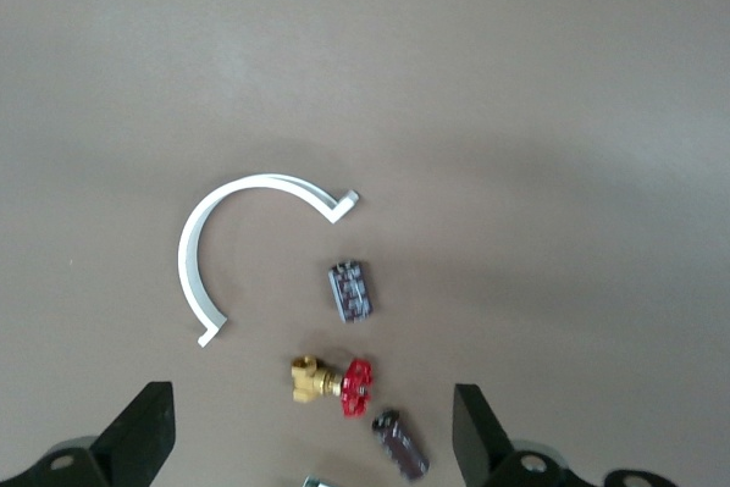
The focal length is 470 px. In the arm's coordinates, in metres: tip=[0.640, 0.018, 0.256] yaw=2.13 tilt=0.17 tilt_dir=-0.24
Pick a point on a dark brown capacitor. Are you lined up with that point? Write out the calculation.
Dark brown capacitor: pixel (390, 430)
Going straight down, the gripper lands at: (367, 241)
Offset right in the image ≈ 0.022 m
Offset up in the image ≈ -0.176 m
Image right, in the arm's axes = (cos(yaw), sin(yaw)) = (cos(2.13), sin(2.13)) = (-0.531, 0.848)
Image up, in the arm's axes = (-sin(yaw), cos(yaw)) = (-0.848, -0.531)
Move = offset right × image right + offset up × image up = 0.022 × (-0.531, 0.848) + (-0.176) × (-0.848, -0.531) = (0.138, 0.112) m
New position = tip + move = (0.640, 0.018) + (0.138, 0.112) = (0.778, 0.130) m
Distance to move = √(0.138² + 0.112²) = 0.178 m
Lined up (within 0.02 m)? 0.178 ≥ 0.02, so no
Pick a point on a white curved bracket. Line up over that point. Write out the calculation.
White curved bracket: pixel (332, 208)
Going straight down, the gripper lands at: (367, 241)
Offset right in the image ≈ -0.027 m
Offset up in the image ≈ 0.032 m
Image right, in the arm's axes = (cos(yaw), sin(yaw)) = (cos(2.13), sin(2.13)) = (-0.531, 0.848)
Image up, in the arm's axes = (-sin(yaw), cos(yaw)) = (-0.848, -0.531)
Move = offset right × image right + offset up × image up = -0.027 × (-0.531, 0.848) + 0.032 × (-0.848, -0.531) = (-0.013, -0.040) m
New position = tip + move = (0.640, 0.018) + (-0.013, -0.040) = (0.627, -0.022) m
Distance to move = √((-0.013)² + (-0.040)²) = 0.042 m
Already lined up (within 0.02 m)? 0.042 ≥ 0.02, so no
